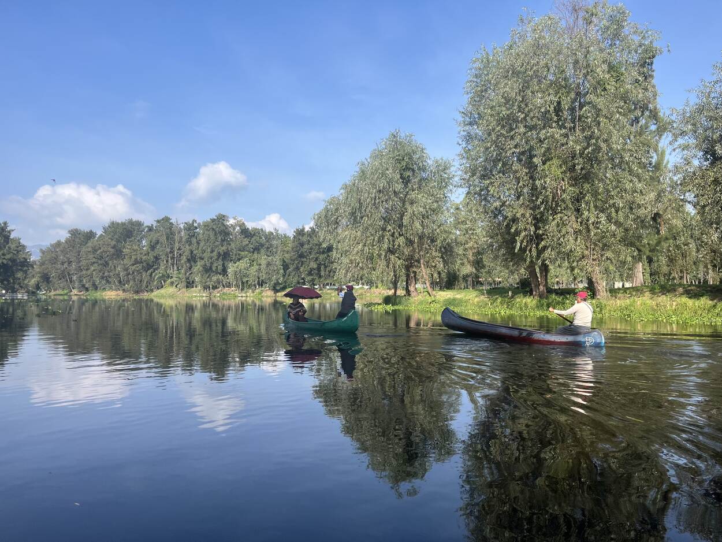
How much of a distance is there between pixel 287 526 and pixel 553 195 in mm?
30847

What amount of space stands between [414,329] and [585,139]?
16943mm

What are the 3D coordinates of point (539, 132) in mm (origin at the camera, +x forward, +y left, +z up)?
(32531, -11537, 8994)

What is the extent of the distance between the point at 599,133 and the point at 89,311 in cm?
5278

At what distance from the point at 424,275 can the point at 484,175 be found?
1416cm

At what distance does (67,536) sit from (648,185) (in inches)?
1659

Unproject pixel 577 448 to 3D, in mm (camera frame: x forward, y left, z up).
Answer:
(7449, -3216, -2633)

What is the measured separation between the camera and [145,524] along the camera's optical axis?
17.9 ft

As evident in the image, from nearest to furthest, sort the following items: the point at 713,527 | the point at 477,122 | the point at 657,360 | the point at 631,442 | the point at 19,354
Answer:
the point at 713,527, the point at 631,442, the point at 657,360, the point at 19,354, the point at 477,122

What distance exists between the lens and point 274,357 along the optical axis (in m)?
18.0

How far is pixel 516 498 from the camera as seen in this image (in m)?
5.76

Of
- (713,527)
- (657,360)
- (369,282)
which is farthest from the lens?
(369,282)

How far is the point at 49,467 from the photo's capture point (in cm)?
726

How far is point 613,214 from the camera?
30969 mm

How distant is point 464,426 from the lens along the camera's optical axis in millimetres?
8758

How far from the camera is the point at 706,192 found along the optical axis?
95.4 feet

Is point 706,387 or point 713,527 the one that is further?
point 706,387

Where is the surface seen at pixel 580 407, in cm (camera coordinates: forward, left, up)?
(984, -429, -268)

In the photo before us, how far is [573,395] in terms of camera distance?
10.9 meters

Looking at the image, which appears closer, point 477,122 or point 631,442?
point 631,442

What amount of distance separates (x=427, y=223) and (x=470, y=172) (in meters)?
8.80

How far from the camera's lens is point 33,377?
46.6ft

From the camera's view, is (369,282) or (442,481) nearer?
(442,481)
